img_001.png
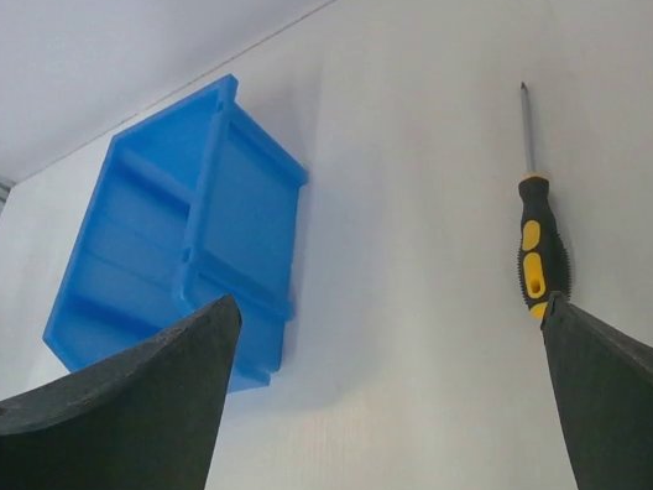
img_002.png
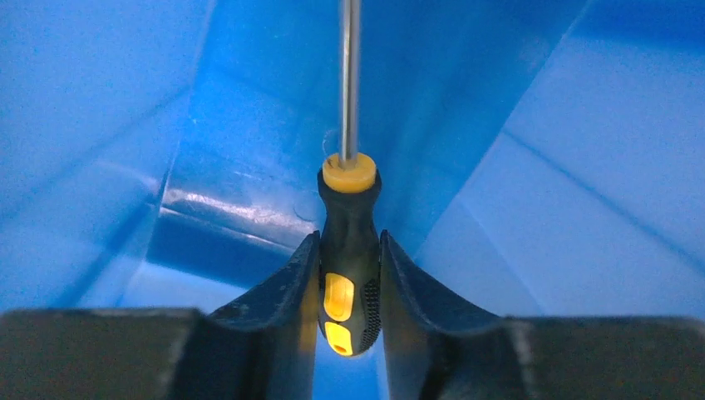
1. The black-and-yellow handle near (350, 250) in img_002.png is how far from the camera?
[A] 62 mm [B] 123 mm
[B]
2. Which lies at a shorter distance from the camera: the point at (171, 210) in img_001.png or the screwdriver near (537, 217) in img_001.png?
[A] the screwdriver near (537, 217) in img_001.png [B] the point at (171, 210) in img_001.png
[A]
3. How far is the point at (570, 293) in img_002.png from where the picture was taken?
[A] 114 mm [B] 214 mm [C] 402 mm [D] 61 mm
[A]
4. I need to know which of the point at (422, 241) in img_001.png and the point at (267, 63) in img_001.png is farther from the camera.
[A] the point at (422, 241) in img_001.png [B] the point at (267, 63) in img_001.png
[B]
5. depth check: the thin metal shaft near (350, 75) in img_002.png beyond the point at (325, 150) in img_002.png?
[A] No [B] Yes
[A]
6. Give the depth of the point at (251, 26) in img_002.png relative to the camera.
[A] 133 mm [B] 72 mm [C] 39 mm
[A]
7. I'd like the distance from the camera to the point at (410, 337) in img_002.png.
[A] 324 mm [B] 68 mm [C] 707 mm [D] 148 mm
[B]
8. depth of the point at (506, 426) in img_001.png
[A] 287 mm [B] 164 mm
[A]
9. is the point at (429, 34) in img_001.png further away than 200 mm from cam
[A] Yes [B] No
[A]
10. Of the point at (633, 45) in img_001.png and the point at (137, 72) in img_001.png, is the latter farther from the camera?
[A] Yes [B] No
[A]
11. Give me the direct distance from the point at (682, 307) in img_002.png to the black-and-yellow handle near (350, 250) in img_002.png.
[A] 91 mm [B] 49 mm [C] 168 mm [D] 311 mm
[A]
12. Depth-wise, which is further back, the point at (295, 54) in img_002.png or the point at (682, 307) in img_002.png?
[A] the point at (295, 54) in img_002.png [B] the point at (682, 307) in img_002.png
[A]
